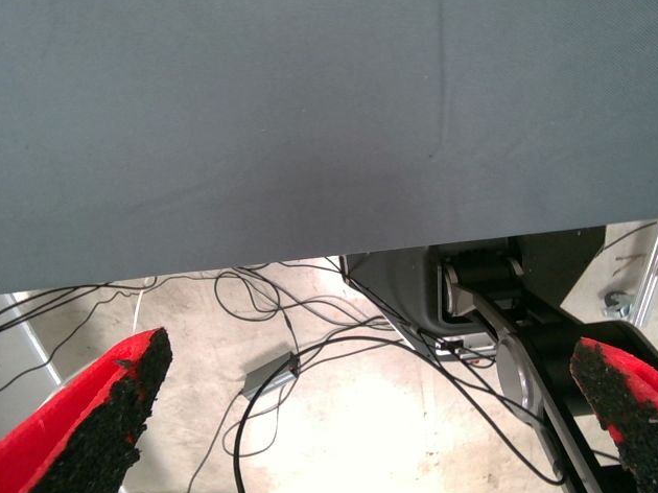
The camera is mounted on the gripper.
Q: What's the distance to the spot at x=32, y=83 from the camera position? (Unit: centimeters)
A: 25.2 centimeters.
